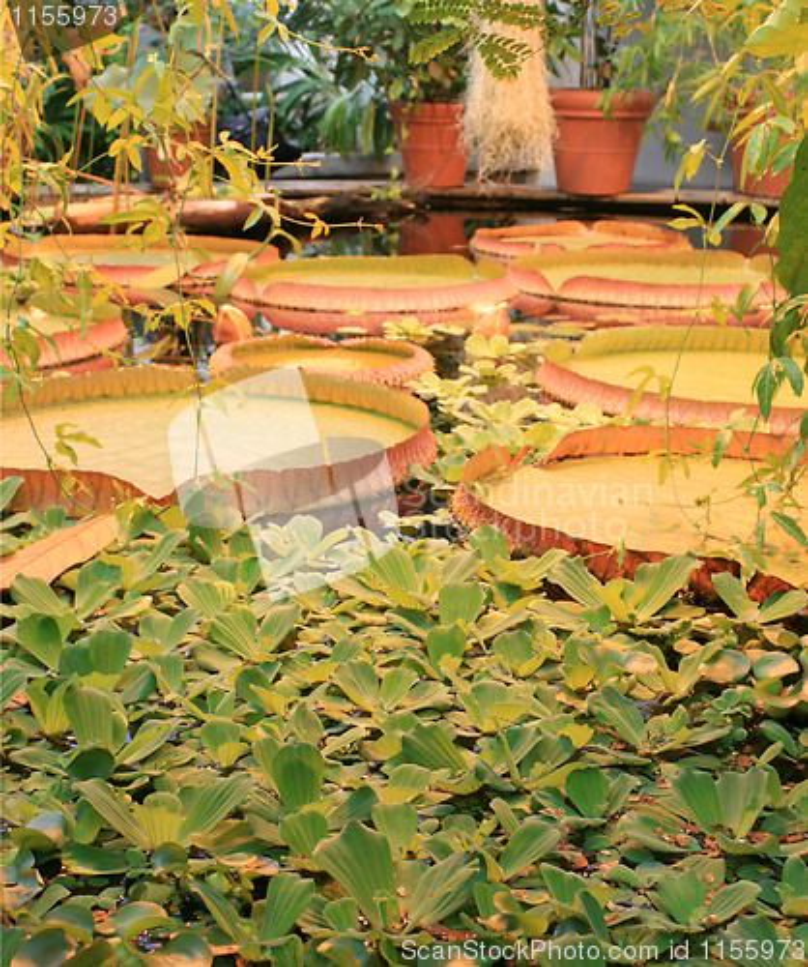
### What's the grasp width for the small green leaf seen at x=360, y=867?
7.8 centimetres

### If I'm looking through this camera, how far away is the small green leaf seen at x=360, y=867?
225.6 centimetres

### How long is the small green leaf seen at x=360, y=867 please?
13.5 centimetres

